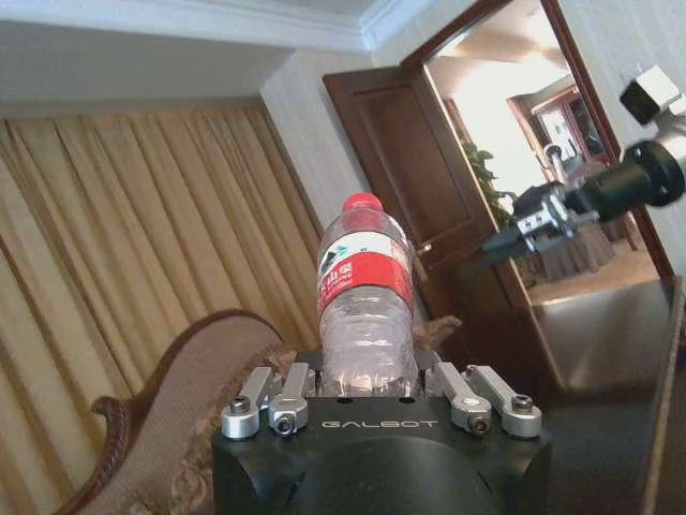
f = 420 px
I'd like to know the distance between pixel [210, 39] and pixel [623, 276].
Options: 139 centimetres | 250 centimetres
250 centimetres
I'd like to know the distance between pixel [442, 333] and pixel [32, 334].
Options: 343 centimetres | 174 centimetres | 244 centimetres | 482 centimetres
174 centimetres
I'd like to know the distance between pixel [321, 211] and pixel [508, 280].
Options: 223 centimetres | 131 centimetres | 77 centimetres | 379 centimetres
131 centimetres
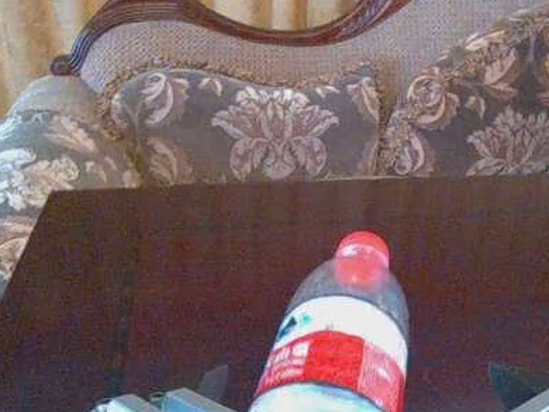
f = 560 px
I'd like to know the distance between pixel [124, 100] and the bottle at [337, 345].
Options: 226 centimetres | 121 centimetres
121 centimetres
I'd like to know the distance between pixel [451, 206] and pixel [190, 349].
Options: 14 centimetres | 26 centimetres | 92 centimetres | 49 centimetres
26 centimetres
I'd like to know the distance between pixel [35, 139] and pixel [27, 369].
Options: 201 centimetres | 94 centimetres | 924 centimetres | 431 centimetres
94 centimetres
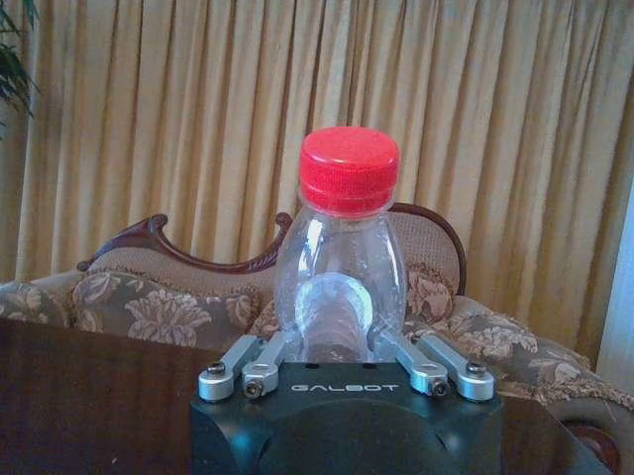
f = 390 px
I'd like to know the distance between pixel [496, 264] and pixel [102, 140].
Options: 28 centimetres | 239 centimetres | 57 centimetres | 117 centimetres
239 centimetres
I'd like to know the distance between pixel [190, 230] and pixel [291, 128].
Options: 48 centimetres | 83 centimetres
83 centimetres
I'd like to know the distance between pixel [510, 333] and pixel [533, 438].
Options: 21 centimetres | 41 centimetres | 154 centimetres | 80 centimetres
80 centimetres
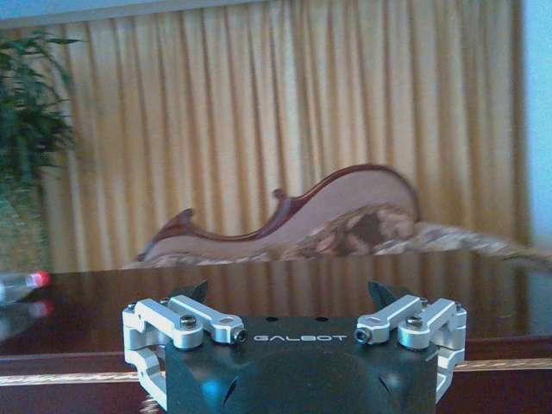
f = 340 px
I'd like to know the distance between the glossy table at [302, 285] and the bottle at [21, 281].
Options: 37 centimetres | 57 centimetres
57 centimetres
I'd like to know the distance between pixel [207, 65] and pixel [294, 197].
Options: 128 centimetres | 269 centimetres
128 centimetres
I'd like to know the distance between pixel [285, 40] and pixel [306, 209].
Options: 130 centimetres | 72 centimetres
130 centimetres
